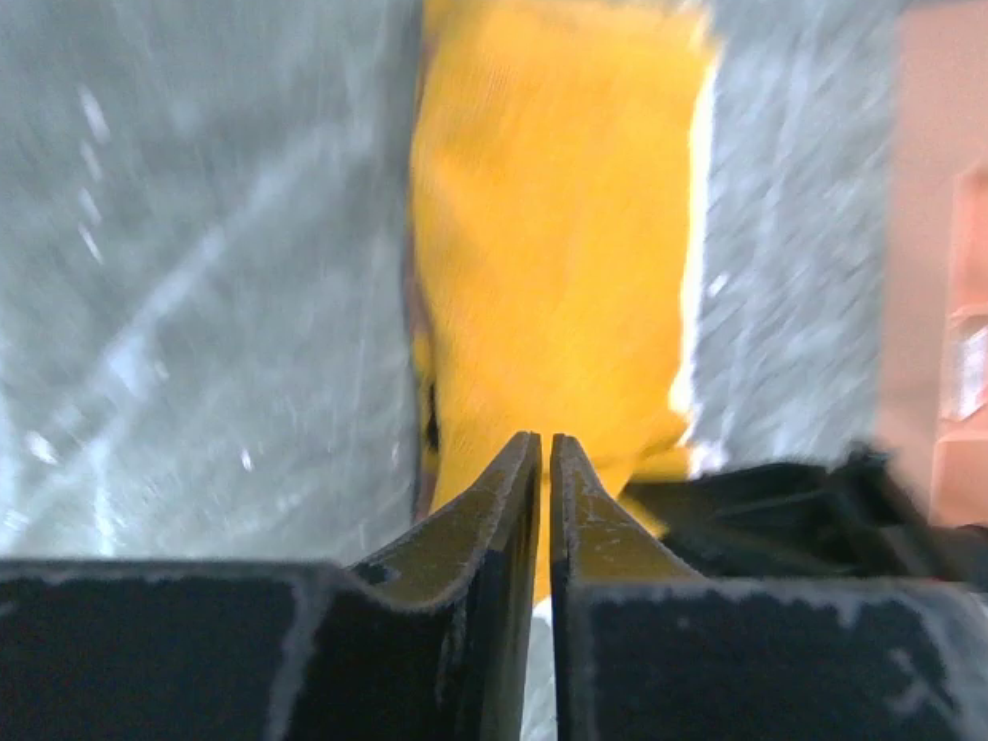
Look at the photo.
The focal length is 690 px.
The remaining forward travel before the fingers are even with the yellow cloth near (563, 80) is 0.124 m.
